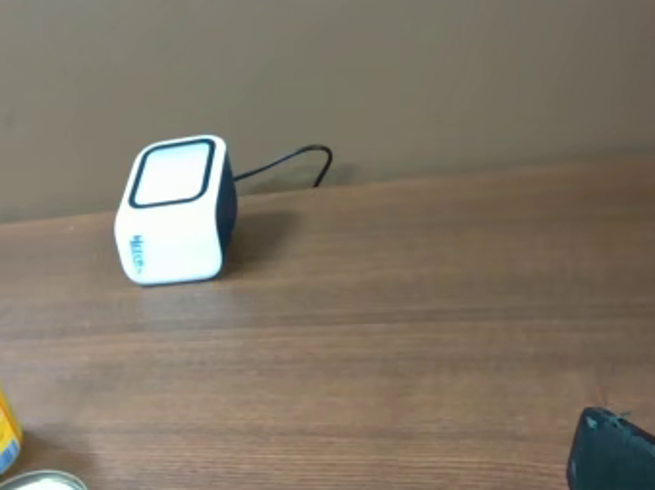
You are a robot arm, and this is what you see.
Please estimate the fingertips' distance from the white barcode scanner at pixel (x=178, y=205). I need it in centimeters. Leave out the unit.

43.3

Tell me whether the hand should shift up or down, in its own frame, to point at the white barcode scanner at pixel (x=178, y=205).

down

